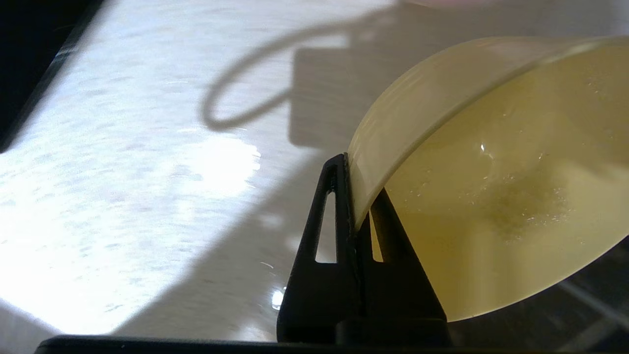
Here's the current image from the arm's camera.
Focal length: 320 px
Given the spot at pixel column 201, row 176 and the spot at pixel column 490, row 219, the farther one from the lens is the spot at pixel column 201, row 176.
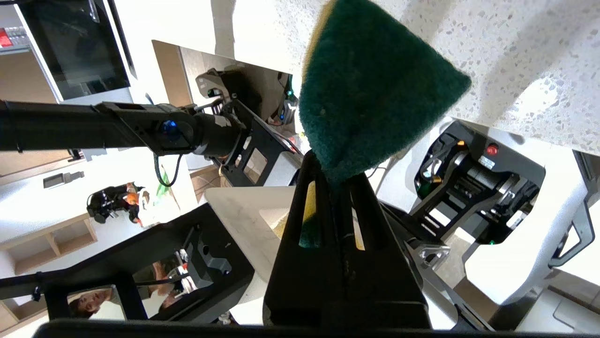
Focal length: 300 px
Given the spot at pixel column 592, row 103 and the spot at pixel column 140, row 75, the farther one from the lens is the spot at pixel column 140, row 75.
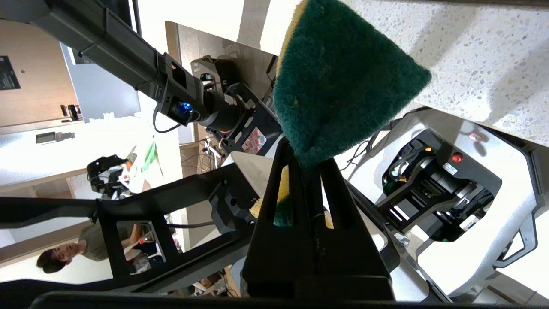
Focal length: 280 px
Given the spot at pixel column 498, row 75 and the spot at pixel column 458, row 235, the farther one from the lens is the spot at pixel column 458, row 235.
